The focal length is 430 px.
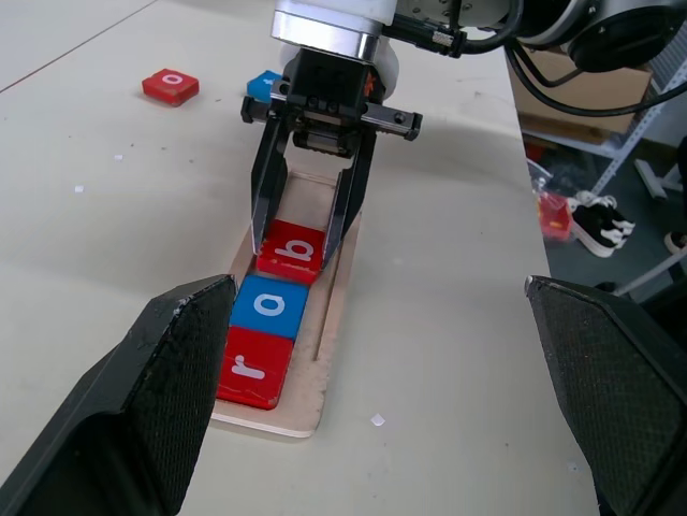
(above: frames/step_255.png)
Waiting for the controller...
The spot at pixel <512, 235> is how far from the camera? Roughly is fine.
28 centimeters

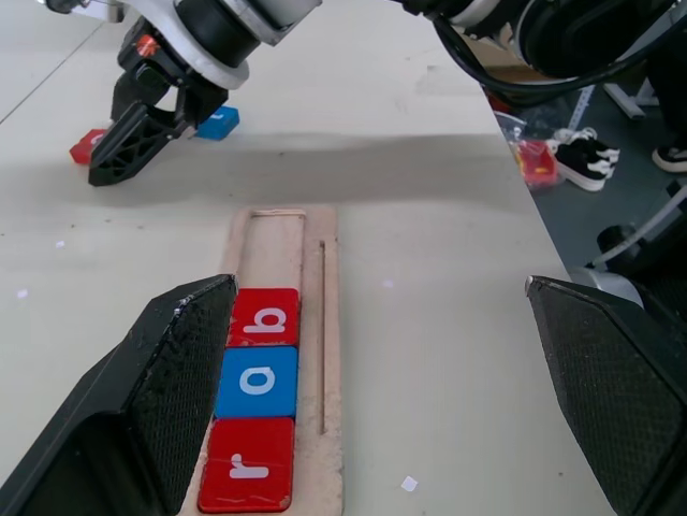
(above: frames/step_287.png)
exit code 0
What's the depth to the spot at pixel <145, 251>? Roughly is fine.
22 centimeters

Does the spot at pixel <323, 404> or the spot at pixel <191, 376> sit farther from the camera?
the spot at pixel <323, 404>

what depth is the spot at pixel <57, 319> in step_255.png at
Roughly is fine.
18 centimeters

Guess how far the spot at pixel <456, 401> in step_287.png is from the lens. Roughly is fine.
17 centimeters

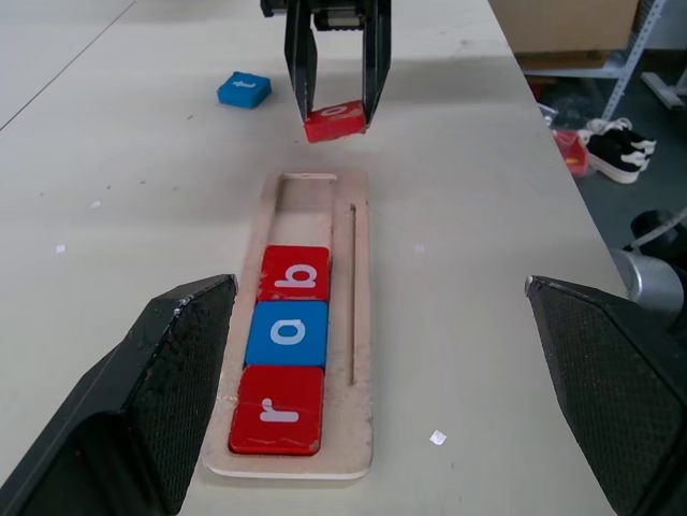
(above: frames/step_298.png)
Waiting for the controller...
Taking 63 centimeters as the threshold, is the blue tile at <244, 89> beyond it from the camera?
no

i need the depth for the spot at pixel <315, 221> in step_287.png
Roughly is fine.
24 centimeters

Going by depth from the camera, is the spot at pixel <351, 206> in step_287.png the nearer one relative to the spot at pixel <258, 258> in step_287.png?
no

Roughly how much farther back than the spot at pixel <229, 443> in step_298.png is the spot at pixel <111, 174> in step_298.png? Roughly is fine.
10 centimeters

